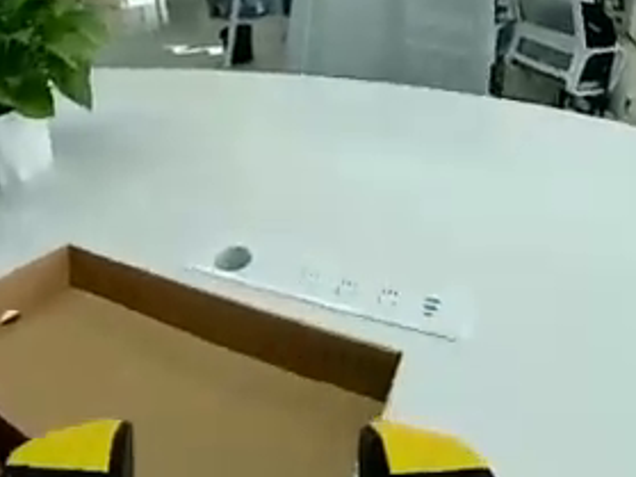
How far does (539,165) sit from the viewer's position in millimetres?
658

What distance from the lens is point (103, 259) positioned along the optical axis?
1.206 ft

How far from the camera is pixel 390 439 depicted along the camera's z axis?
9.9cm

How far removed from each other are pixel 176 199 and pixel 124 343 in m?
0.305

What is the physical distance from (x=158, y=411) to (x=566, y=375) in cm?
33.3

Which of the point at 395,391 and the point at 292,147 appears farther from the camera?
the point at 292,147

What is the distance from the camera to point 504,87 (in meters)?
2.476

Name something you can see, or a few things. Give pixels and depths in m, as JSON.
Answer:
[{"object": "power strip", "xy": [343, 290], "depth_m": 0.470}, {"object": "table", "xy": [557, 338], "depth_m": 0.405}, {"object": "box", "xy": [169, 395], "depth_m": 0.298}]

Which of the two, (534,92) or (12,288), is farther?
(534,92)

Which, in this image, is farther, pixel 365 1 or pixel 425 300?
pixel 365 1

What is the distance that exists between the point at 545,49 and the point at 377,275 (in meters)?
2.141

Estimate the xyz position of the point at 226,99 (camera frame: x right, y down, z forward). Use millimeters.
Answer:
(-173, -271, 896)

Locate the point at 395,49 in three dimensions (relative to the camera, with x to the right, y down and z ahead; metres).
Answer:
(0.174, -0.390, 0.947)

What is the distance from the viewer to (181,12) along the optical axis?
4.857 metres

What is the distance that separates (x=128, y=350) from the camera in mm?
330

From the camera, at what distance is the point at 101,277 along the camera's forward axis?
0.375 meters

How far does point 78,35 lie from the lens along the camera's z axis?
1.959 feet

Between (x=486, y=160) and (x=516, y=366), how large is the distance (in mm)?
366
